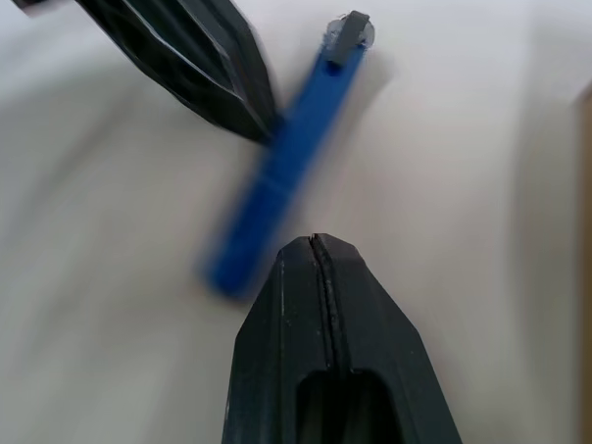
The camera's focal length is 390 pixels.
**Question:** How far does point x=312, y=112 lie from the point of view of this shot?
[A] 13.3 cm
[B] 6.1 cm
[C] 28.9 cm
**Answer:** A

**Question:** Which object, point x=404, y=342 or point x=230, y=130, has more distance to the camera?
[A] point x=230, y=130
[B] point x=404, y=342
**Answer:** A

**Question:** How far away from the viewer does point x=294, y=277 sit?
[A] 7.2 cm
[B] 12.1 cm
**Answer:** A

**Question:** In this picture, how far from the camera is point x=329, y=76?
[A] 22.3 cm
[B] 8.8 cm
[C] 35.4 cm
[D] 14.0 cm
**Answer:** D

**Question:** What's the distance from my viewpoint to point x=356, y=102?
[A] 8.2 cm
[B] 15.0 cm
**Answer:** B

**Question:** From where this photo was taken, how far away is point x=58, y=298?
[A] 2.9 cm
[B] 11.0 cm
[C] 4.5 cm
[D] 7.1 cm
**Answer:** B

**Question:** How much is the distance from point x=404, y=342 to point x=230, y=130?
[A] 5.2 cm
[B] 8.8 cm
[C] 25.1 cm
[D] 14.9 cm
**Answer:** B

